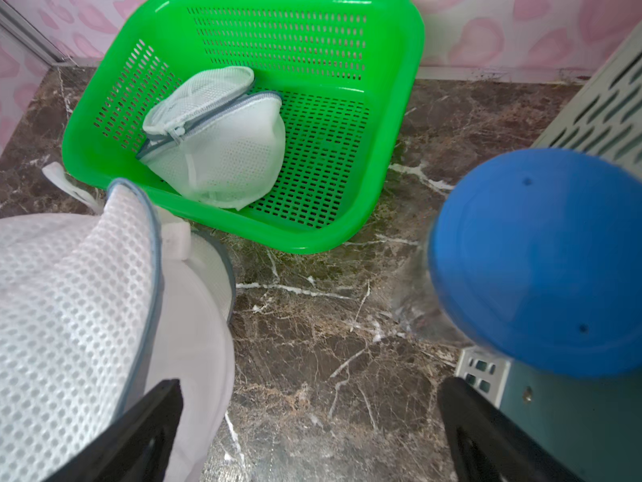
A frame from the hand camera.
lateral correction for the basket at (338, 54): right
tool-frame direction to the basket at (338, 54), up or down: up
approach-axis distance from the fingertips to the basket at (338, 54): 32.7 centimetres
